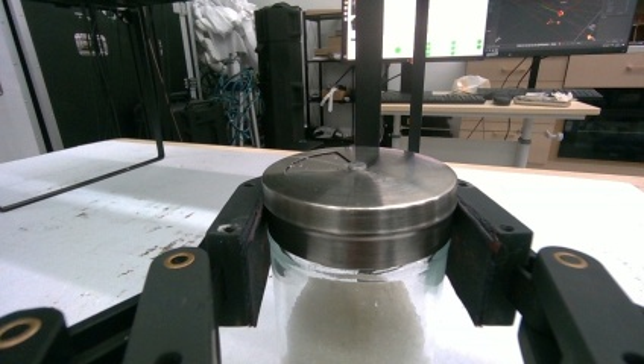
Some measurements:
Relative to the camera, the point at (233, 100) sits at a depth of 229 cm.
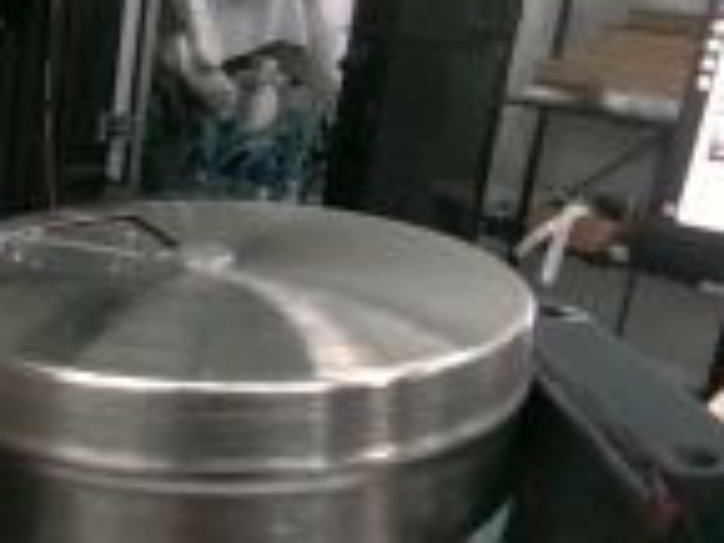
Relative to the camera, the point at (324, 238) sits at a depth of 10 cm.
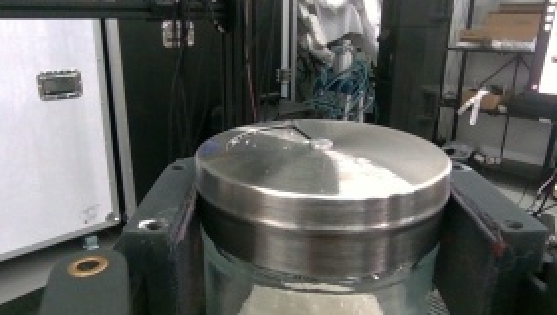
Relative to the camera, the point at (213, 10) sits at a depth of 117 cm.
